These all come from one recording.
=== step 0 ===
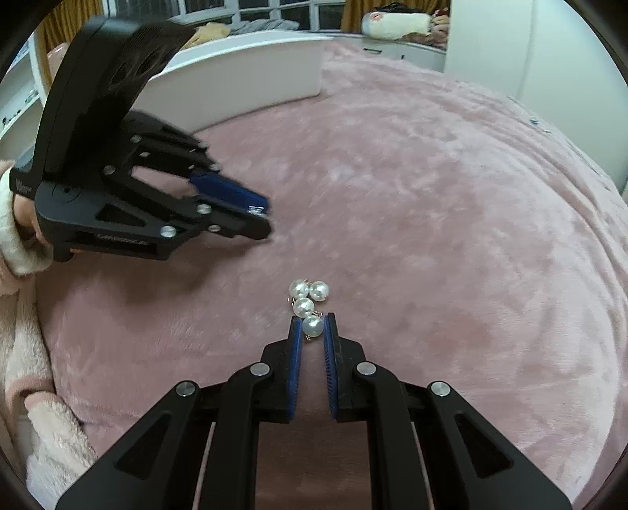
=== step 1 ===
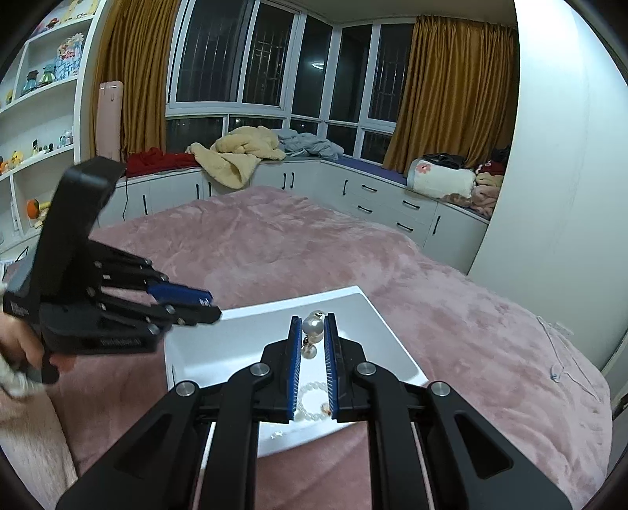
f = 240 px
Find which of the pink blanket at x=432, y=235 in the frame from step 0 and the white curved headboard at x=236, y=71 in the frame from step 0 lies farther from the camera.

the white curved headboard

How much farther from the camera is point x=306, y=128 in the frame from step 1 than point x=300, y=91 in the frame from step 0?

2163 millimeters

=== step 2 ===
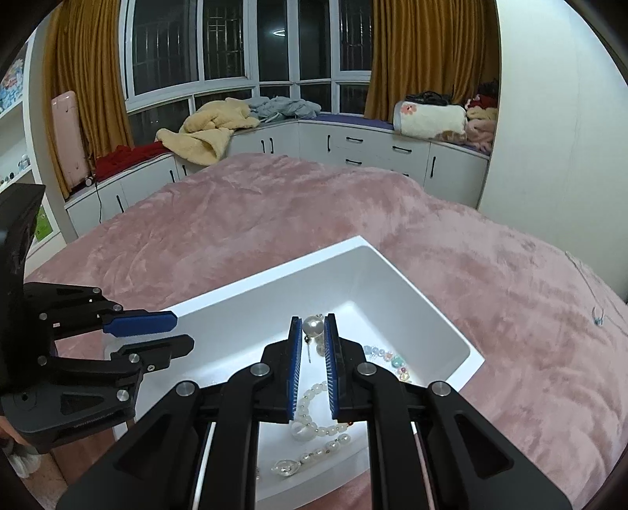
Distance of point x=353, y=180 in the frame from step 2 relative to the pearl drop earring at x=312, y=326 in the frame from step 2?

approximately 473 millimeters

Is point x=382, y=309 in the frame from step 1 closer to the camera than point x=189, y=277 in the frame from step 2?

no

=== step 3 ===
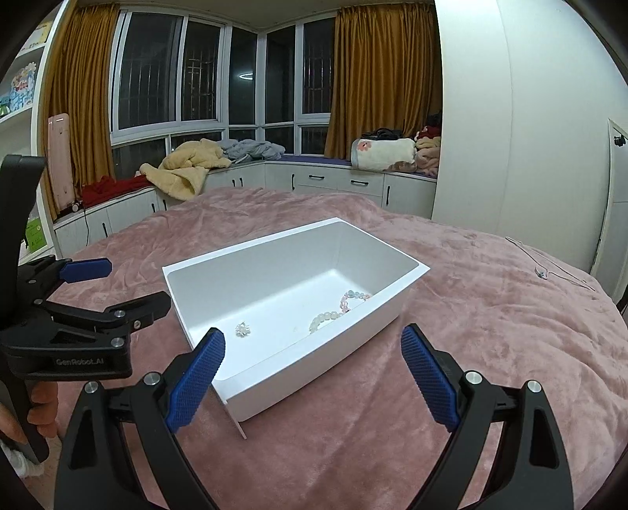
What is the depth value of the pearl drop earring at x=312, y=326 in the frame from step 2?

approximately 120 millimeters

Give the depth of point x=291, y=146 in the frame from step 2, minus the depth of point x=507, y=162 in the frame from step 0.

1574 millimeters

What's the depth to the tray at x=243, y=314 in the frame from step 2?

approximately 221 millimeters

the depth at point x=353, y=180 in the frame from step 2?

approximately 530 millimeters

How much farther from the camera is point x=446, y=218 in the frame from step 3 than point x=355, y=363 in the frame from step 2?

1069 millimeters

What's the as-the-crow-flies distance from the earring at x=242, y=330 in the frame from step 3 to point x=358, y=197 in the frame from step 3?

approximately 591 millimeters

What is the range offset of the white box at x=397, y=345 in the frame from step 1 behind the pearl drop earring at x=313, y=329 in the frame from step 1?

approximately 182 millimeters

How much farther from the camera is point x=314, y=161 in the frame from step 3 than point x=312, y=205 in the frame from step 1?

989 millimeters

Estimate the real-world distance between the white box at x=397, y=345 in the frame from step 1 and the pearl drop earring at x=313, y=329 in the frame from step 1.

approximately 228 millimeters

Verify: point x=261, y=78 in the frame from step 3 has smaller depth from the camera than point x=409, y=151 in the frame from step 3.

no

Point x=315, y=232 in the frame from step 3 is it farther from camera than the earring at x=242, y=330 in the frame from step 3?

yes

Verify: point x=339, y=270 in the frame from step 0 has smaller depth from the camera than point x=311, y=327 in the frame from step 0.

no

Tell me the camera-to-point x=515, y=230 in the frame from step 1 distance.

approximately 833 millimeters

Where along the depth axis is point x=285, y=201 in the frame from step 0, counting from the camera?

approximately 179 millimeters

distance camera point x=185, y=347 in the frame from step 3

approximately 267 millimeters

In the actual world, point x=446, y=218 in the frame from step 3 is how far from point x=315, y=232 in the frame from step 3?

approximately 1075 millimeters

